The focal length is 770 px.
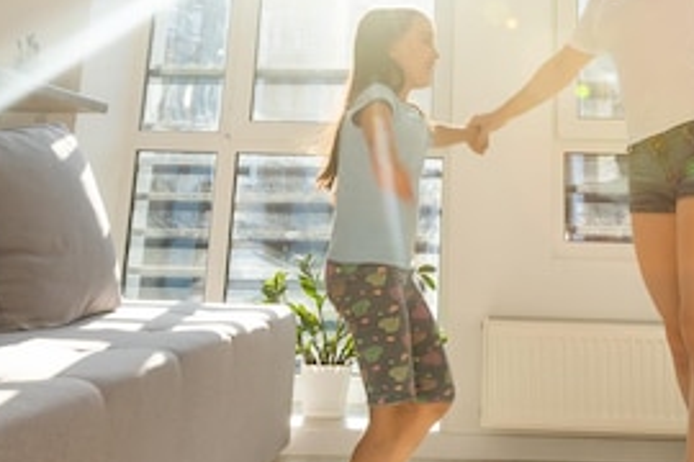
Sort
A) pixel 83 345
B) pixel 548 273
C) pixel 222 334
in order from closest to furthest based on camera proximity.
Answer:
pixel 83 345 → pixel 222 334 → pixel 548 273

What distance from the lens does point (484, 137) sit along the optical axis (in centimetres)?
205

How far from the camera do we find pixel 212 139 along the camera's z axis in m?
3.39

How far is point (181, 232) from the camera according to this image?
11.2 feet

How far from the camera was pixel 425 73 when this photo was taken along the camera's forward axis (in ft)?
5.70

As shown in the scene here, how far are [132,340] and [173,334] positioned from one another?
0.12 metres

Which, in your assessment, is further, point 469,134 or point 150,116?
point 150,116

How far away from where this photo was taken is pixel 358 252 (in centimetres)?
163

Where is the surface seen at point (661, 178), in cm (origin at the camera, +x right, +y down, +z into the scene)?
(71, -13, 184)

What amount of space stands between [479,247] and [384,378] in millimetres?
1461

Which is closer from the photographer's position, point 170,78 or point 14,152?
point 14,152

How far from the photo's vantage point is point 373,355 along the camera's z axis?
5.38 feet

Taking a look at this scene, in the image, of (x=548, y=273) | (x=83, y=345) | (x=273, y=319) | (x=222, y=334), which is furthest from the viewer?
(x=548, y=273)

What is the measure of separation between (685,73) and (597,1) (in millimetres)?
326

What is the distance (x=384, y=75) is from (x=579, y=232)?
5.37 feet

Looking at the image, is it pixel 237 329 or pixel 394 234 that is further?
pixel 237 329

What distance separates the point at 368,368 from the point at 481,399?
1.35 meters

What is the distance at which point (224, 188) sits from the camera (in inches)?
132

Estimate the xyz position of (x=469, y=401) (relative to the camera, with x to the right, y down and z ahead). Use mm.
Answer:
(429, 603, 2962)

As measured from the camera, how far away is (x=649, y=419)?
283 centimetres

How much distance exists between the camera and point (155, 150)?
134 inches

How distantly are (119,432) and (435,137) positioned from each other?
1102 millimetres

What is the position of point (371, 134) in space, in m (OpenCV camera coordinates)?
(0.05, -0.21, 1.63)
